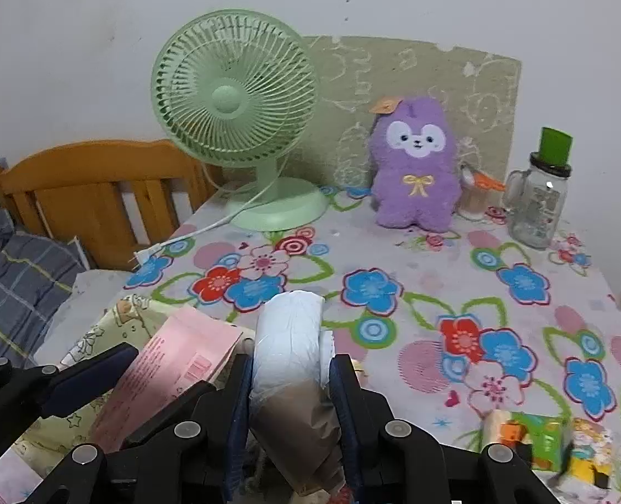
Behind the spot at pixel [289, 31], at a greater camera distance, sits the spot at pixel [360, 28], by 0.142 m.
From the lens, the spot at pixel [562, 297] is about 0.368 m away.
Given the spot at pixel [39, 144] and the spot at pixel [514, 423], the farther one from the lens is the spot at pixel [39, 144].
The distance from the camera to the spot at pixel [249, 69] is 0.352 m.
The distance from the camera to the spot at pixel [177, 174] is 0.665 m.
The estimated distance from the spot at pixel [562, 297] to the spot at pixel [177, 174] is 0.725 m.
